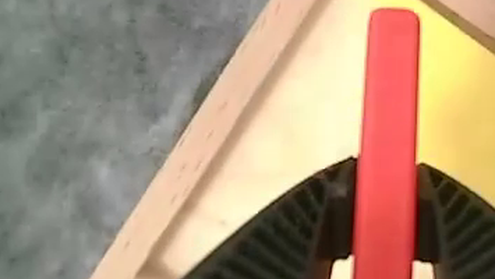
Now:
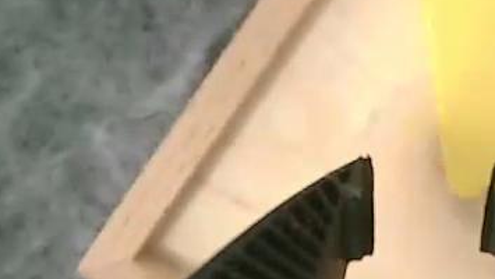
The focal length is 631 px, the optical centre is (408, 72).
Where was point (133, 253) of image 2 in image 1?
[135, 271]
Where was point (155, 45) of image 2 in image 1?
[148, 86]
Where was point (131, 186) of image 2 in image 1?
[131, 210]
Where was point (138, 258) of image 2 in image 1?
[140, 276]
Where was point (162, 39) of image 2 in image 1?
[154, 81]
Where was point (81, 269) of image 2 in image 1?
out of view
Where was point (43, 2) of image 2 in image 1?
[47, 49]
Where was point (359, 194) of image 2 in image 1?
on the gripper
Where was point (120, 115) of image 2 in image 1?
[119, 147]
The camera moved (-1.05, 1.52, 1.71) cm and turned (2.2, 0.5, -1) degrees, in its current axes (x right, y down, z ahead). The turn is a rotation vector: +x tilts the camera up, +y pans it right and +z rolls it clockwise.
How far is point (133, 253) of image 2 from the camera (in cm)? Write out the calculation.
In image 1: (135, 271)
Lens distortion: small
Corrected for the turn = (135, 271) rotated by (-2.2, -0.5, 1) degrees = (121, 294)
Parallax in y = 294 − 253 = 41 px
Pixels from centre = 294 − 72 = 222 px
Depth = (focal length × move down − pixels from centre × move ahead) / parallax = (631 × 1.52 − 222 × 1.71) / 41 = (959.12 − 379.62) / 41 = 579.5 / 41 = 14.1 cm
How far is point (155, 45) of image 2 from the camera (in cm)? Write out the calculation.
In image 1: (148, 86)
Lens distortion: small
Corrected for the turn = (148, 86) rotated by (-2.2, -0.5, 1) degrees = (141, 106)
Parallax in y = 106 − 45 = 61 px
Pixels from centre = 106 − 72 = 34 px
Depth = (focal length × move down − pixels from centre × move ahead) / parallax = (631 × 1.52 − 34 × 1.71) / 61 = (959.12 − 58.14) / 61 = 900.98 / 61 = 14.8 cm
